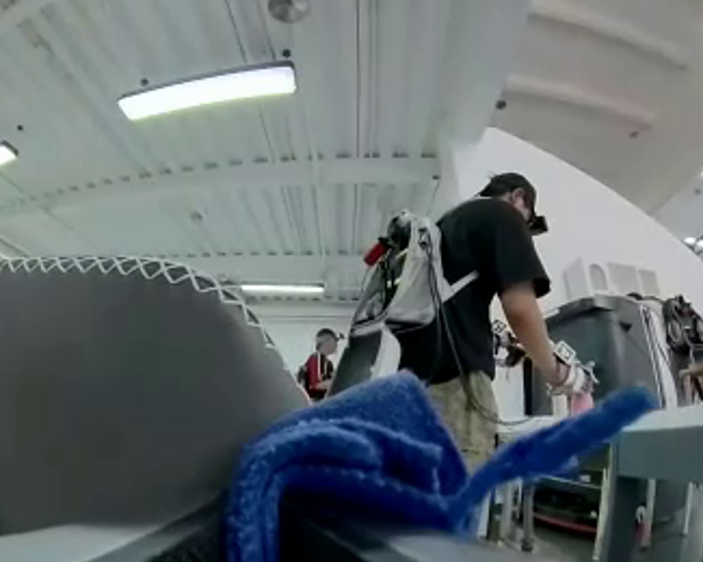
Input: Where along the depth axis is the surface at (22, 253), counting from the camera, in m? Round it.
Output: 3.53 m.
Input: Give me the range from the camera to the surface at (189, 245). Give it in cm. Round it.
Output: Roughly 414 cm from the viewpoint.
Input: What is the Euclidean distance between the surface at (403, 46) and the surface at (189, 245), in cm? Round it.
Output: About 349 cm.
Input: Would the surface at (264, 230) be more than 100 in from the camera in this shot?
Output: Yes
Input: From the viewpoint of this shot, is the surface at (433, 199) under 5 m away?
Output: Yes
